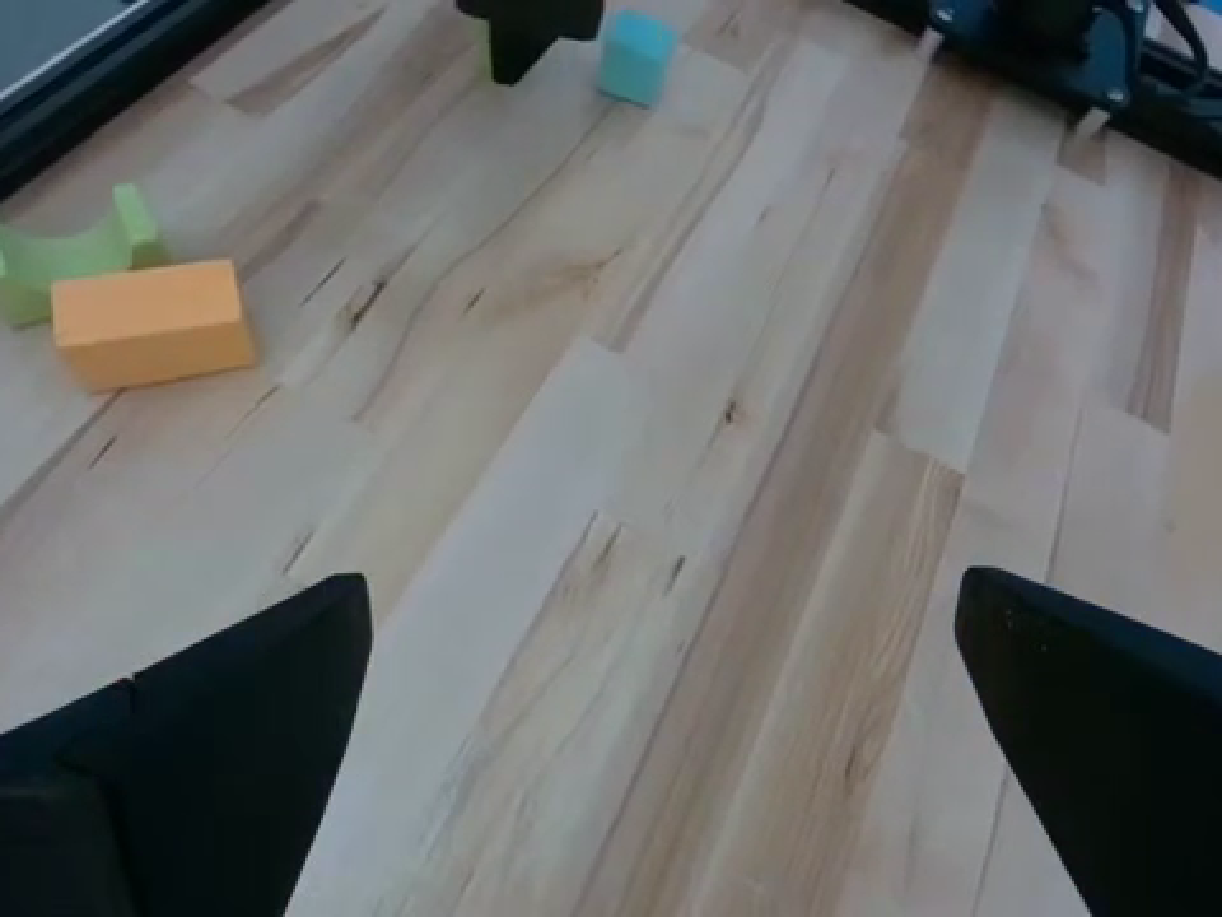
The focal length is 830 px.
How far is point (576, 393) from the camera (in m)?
0.34
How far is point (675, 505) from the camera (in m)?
0.32
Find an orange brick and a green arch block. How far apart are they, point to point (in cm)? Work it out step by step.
Orange brick: pixel (154, 329), depth ≈ 28.7 cm
Green arch block: pixel (16, 263), depth ≈ 29.6 cm
Offset across the image ≈ 6.1 cm
Depth offset = 29.6 - 28.7 = 0.9 cm
Straight-line distance = sqrt(offset across the image^2 + depth offset^2) = sqrt(6.1^2 + 0.9^2) = 6.2 cm
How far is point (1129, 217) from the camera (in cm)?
45.9
